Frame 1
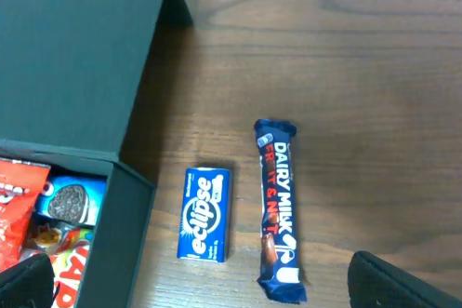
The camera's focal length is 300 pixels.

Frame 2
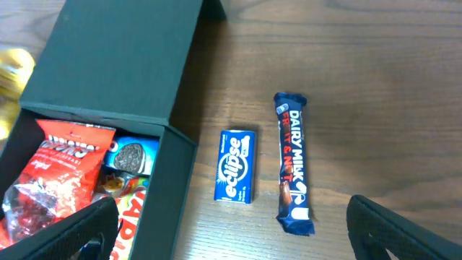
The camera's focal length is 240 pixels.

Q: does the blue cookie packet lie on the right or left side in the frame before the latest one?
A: Left
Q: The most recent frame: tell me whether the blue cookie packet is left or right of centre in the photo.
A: Left
